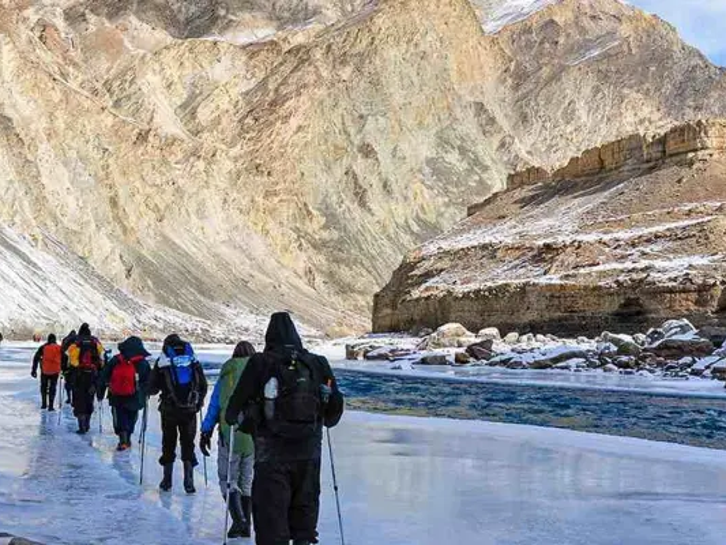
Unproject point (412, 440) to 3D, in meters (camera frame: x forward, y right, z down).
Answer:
(15.52, 0.68, 2.34)

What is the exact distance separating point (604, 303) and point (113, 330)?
39.6m

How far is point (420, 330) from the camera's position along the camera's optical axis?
6899 centimetres

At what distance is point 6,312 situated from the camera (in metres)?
71.0

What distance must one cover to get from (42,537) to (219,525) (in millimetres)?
1492

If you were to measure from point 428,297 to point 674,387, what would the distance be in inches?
1542

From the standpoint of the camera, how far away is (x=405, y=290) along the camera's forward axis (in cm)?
7482

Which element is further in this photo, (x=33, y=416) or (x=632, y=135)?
(x=632, y=135)

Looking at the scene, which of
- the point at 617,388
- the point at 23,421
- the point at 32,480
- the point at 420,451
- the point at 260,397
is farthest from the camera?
the point at 617,388

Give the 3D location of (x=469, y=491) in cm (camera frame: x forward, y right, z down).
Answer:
(1058, 101, 208)

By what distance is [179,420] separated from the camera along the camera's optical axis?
10551 millimetres

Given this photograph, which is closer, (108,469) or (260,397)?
(260,397)

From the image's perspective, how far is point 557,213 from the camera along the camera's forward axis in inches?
2909

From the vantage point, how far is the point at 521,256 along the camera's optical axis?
65677 mm

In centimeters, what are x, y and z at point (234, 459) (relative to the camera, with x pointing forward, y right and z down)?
(853, -97, 143)

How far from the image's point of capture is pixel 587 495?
10.4 metres

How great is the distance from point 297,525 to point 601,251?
176 ft

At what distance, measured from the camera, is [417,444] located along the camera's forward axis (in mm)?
14930

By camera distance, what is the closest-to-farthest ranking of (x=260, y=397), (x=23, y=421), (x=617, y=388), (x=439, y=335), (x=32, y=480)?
(x=260, y=397) < (x=32, y=480) < (x=23, y=421) < (x=617, y=388) < (x=439, y=335)

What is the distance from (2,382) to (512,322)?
3623 cm

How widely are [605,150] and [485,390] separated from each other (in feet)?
168

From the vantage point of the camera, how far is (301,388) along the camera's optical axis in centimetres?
697

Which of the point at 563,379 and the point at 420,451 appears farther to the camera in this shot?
the point at 563,379
